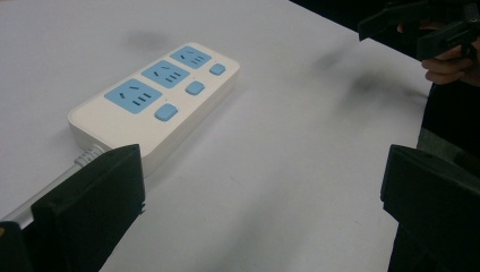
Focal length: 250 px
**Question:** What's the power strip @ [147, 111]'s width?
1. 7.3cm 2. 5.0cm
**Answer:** 1.

